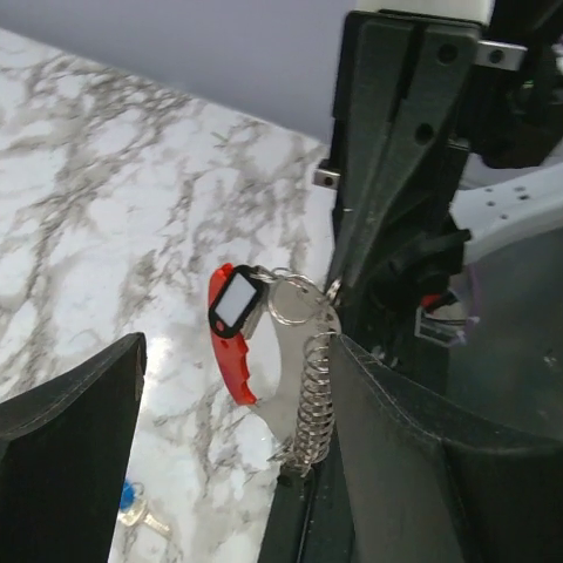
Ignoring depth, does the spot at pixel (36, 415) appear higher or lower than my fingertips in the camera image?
lower
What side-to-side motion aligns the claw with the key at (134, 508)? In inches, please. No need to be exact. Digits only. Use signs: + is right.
-4
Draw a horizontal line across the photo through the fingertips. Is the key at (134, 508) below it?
yes
